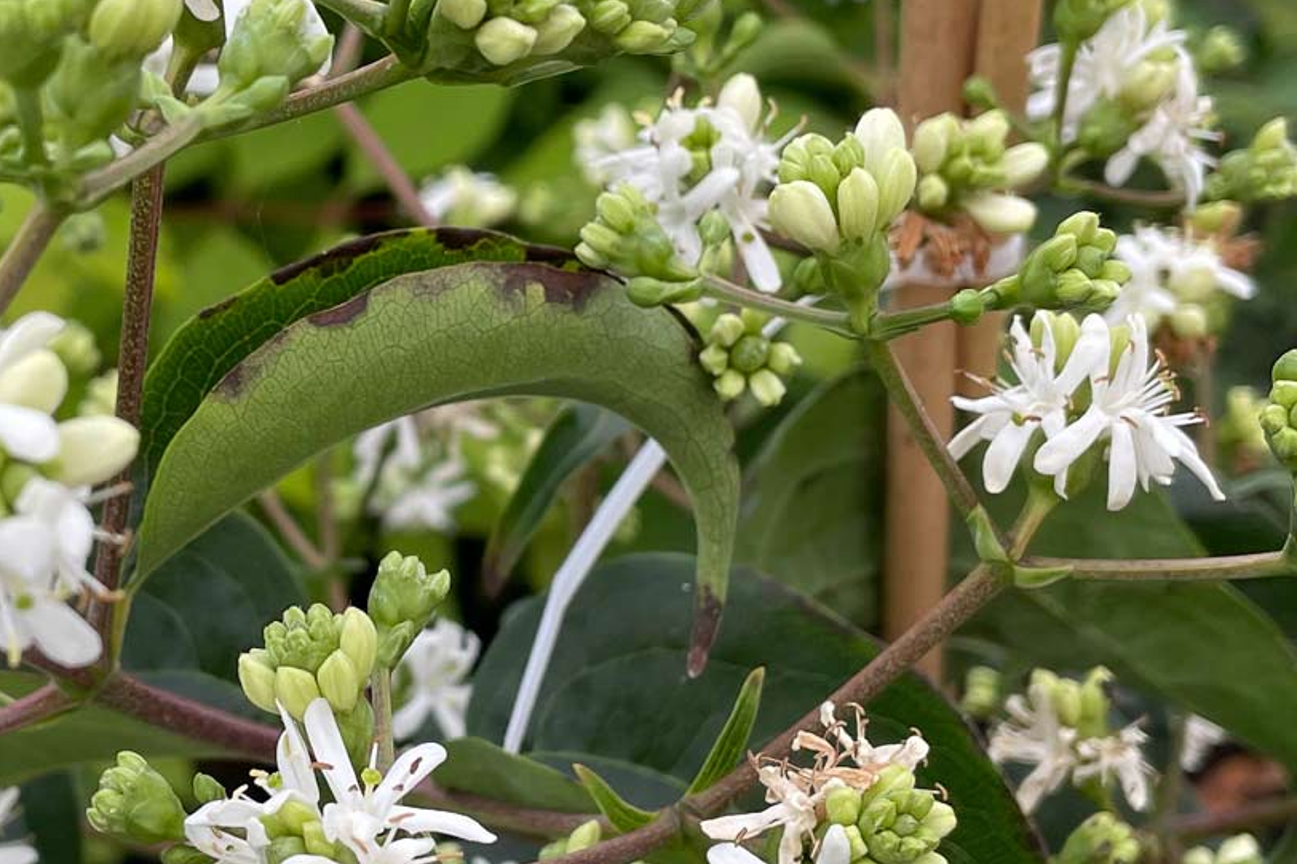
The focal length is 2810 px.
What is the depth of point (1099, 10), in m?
0.317
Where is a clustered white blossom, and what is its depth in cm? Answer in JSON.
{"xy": [8, 548], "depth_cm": 21.0}
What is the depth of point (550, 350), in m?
0.260
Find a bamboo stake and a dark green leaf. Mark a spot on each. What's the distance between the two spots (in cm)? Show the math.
Bamboo stake: at (925, 96), depth ≈ 31.3 cm
Dark green leaf: at (422, 371), depth ≈ 25.5 cm
Gap in the image plane ≈ 6.7 cm
Depth gap = 31.3 − 25.5 = 5.8 cm
Total distance = √(gap in the image plane² + depth gap²) = √(6.7² + 5.8²) = 8.9 cm
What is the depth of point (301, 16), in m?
0.243
